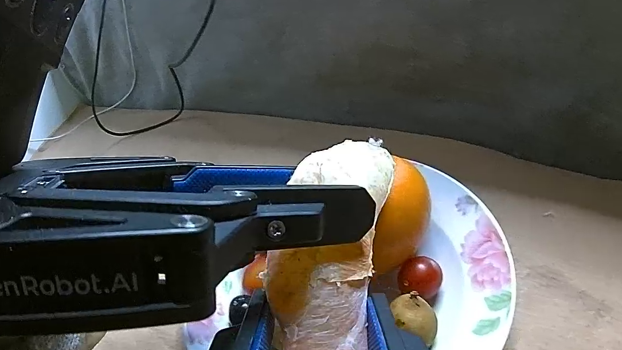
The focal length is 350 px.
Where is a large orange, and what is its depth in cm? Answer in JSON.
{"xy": [403, 221], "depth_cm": 16.5}
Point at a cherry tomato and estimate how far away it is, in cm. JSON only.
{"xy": [419, 275], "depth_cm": 17.3}
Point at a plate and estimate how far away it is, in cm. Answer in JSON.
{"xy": [476, 299], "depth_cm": 16.1}
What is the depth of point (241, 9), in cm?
25.7
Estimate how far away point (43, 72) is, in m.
0.097
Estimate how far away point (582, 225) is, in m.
0.189
